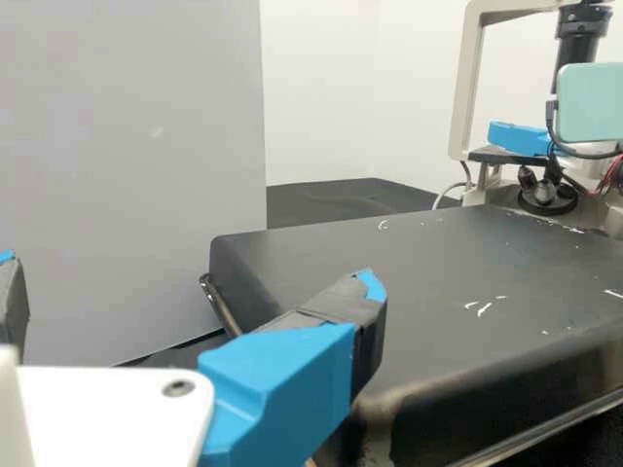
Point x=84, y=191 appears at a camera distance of 0.370 metres.
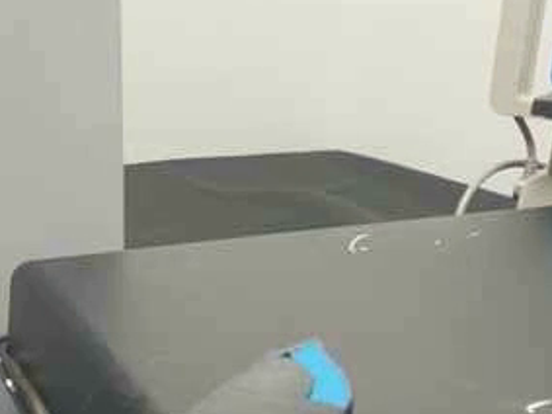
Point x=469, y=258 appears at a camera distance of 0.439 metres.
